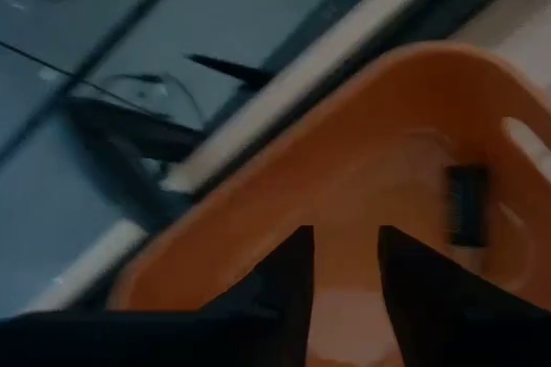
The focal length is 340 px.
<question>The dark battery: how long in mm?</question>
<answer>It's about 33 mm long.</answer>
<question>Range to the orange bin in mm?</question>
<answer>Depth: 142 mm.</answer>
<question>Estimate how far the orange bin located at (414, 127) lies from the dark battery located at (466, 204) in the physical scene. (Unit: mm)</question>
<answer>Close to 38 mm.</answer>
